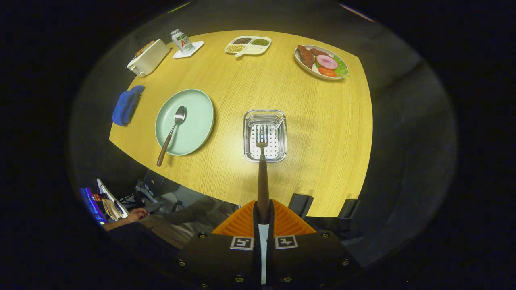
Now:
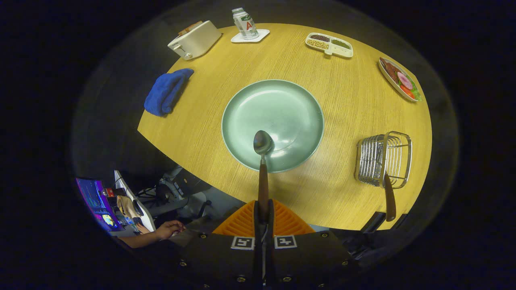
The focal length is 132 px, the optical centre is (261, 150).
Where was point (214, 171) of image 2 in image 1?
[156, 161]
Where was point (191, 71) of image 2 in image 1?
[142, 88]
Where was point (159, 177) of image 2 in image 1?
[134, 185]
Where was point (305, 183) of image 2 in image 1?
[210, 162]
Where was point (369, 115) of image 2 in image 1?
[265, 101]
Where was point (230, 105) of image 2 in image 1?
[161, 113]
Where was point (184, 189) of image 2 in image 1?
[153, 190]
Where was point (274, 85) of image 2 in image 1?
[187, 93]
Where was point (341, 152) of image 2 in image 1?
[235, 135]
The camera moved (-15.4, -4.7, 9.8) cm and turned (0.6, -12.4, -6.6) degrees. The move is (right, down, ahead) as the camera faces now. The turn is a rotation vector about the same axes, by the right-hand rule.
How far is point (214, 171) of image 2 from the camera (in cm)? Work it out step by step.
In image 1: (156, 161)
Lens distortion: too large to triangulate
Estimated depth ~ 29.8 cm
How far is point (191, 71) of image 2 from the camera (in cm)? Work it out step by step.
In image 1: (142, 88)
Lens distortion: too large to triangulate
Estimated depth ~ 34.4 cm
